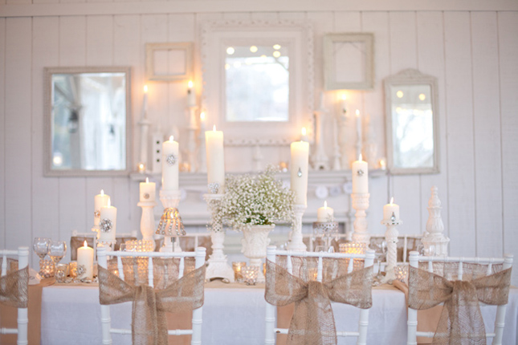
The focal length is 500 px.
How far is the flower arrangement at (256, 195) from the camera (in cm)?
201.6
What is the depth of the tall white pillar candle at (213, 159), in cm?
214.1
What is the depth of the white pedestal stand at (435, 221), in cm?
214.1
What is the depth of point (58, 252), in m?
2.16
